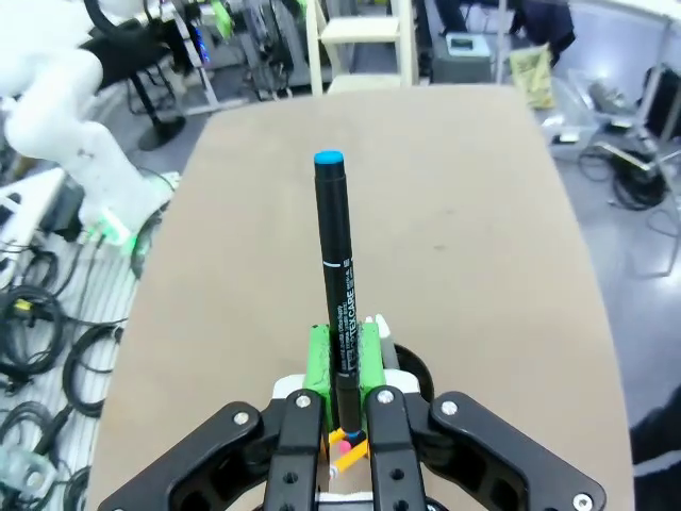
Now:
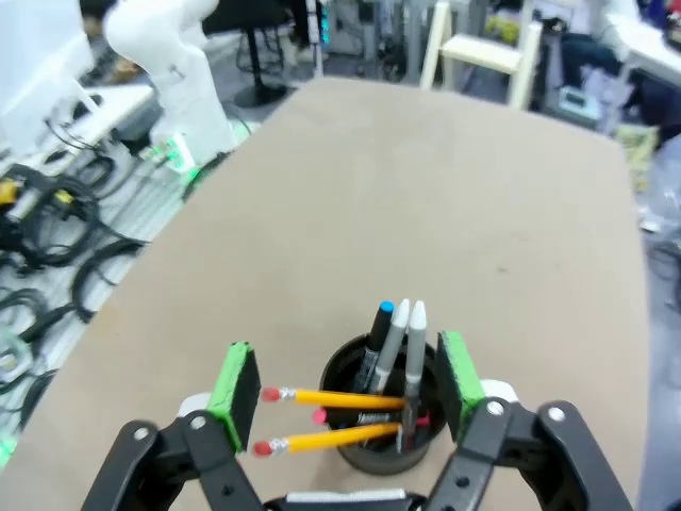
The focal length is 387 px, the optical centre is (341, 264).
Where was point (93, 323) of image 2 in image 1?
[104, 417]
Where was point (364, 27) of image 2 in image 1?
[240, 36]
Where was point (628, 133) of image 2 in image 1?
[522, 57]
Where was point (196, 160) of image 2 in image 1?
[130, 228]
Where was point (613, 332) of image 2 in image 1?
[553, 266]
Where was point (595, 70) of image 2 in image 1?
[473, 6]
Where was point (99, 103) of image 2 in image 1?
[19, 201]
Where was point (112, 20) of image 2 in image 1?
[11, 128]
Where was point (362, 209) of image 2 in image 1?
[299, 232]
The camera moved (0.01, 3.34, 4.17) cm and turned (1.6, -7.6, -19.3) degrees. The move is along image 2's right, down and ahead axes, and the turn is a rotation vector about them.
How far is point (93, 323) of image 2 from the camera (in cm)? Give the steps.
Same point in image 1: (104, 417)
Lens distortion: too large to triangulate
Depth ≈ 38.0 cm
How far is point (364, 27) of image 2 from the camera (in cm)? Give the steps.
Same point in image 1: (240, 36)
Lens distortion: too large to triangulate
Depth ≈ 208.6 cm
